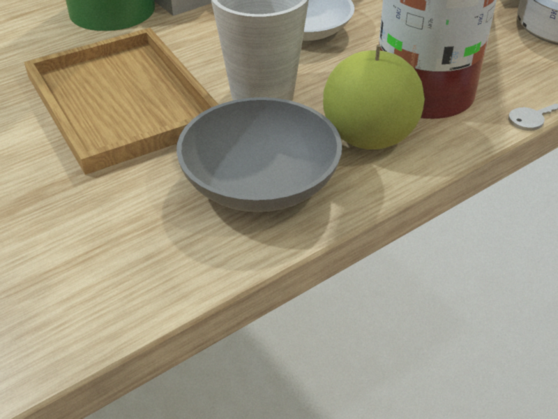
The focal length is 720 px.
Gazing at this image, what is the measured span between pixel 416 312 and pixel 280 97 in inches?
45.45

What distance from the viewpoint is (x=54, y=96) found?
536 mm

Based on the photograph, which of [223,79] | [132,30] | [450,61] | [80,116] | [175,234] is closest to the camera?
[175,234]

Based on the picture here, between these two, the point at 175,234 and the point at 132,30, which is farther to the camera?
the point at 132,30

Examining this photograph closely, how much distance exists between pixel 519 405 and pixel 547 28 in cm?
102.4

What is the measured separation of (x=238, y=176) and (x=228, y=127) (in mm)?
40

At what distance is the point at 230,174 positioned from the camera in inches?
18.42

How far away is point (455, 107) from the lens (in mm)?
516

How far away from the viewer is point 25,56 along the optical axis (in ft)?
1.912

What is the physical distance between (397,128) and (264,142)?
9.2 centimetres

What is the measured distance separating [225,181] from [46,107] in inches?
6.41

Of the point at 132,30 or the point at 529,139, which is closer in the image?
the point at 529,139

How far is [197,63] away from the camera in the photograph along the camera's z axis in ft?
1.885

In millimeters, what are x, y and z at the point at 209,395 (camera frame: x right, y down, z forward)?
(-139, 373, 1439)

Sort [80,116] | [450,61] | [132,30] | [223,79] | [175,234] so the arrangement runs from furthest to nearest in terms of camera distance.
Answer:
[132,30], [223,79], [80,116], [450,61], [175,234]

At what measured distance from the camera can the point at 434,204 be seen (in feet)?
1.552

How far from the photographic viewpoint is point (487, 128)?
50.9 cm

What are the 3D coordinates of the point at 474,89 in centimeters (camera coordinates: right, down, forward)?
(14.2, -8.7, 52.0)

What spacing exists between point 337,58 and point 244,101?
0.127 m

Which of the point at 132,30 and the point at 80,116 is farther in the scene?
the point at 132,30

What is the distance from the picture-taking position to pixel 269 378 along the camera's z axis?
146.8cm

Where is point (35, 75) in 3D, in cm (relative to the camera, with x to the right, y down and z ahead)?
(-18.3, -10.0, 53.8)

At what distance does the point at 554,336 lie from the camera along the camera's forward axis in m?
1.540
